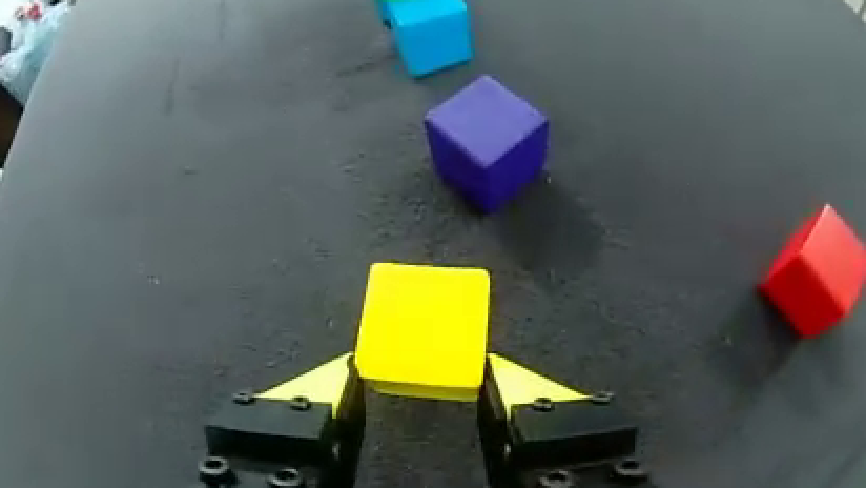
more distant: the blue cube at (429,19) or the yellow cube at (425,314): blue cube
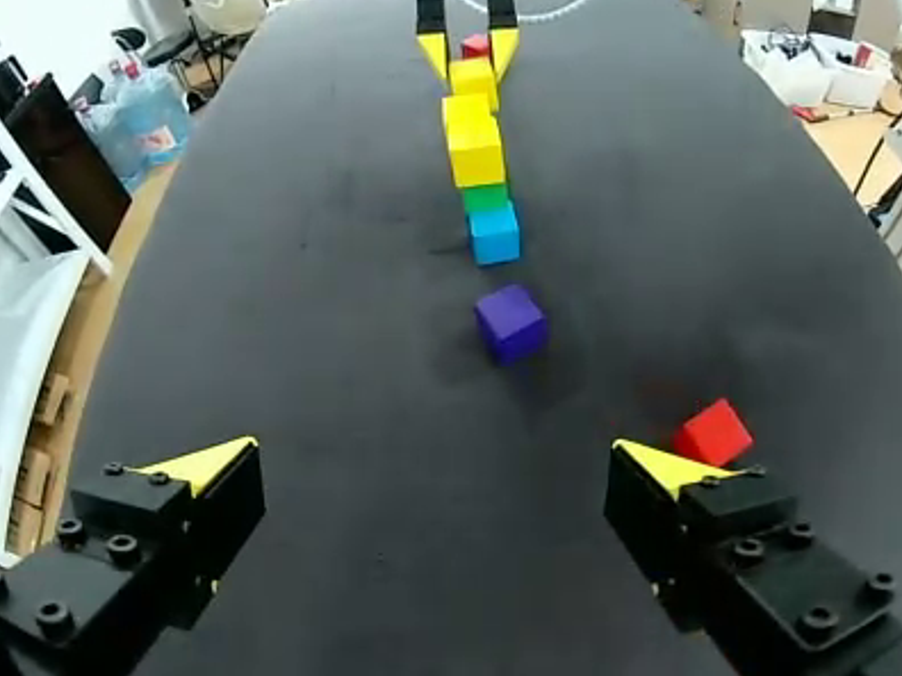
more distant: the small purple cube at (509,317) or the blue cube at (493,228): blue cube
